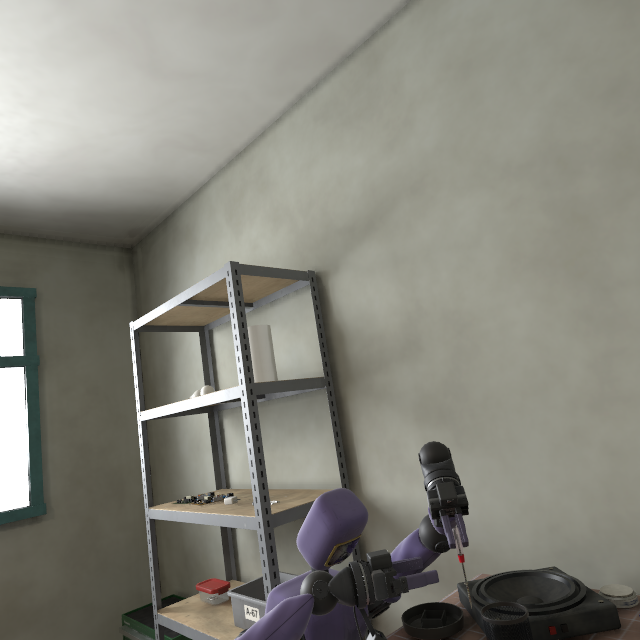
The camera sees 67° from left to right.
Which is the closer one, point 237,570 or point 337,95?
point 337,95

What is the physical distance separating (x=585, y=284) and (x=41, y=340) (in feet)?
9.244

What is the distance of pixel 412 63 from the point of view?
5.366 ft

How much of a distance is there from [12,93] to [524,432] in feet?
6.852

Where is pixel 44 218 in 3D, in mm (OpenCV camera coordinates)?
(-1559, -574, 2740)

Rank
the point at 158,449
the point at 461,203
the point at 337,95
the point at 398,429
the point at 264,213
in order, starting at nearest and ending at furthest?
the point at 461,203 < the point at 398,429 < the point at 337,95 < the point at 264,213 < the point at 158,449

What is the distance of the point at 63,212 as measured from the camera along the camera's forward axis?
2707 mm

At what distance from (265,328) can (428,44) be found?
3.700 feet

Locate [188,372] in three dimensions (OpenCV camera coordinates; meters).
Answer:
(-0.743, 0.297, 2.736)

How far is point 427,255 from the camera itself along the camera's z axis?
1579 millimetres

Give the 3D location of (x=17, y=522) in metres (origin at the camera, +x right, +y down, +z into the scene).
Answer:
(-1.591, 1.065, 2.547)

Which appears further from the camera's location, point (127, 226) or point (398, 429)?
point (127, 226)

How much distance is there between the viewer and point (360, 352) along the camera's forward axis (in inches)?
70.31

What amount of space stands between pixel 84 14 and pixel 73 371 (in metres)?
2.032

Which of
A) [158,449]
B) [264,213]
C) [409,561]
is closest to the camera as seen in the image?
[409,561]

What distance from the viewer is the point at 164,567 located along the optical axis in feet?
9.556

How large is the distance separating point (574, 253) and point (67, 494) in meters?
2.805

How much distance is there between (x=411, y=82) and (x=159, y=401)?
2295mm

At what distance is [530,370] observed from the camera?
1.328 meters

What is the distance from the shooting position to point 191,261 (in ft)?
8.964

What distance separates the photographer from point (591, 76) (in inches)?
48.32

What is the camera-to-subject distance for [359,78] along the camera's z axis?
5.946 ft

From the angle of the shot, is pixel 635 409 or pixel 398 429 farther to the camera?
pixel 398 429
